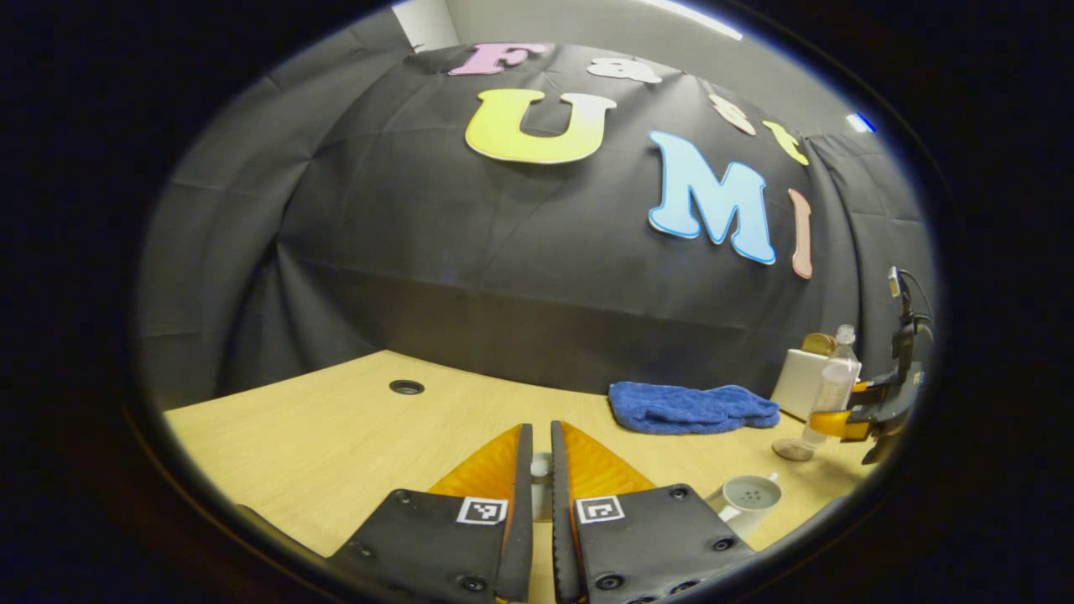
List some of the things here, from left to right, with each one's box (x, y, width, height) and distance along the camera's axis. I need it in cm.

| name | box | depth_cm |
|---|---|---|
| yellow letter U | [466, 89, 151, 75] | 46.0 |
| blue towel | [609, 382, 170, 53] | 36.2 |
| blue letter M | [649, 131, 126, 134] | 46.7 |

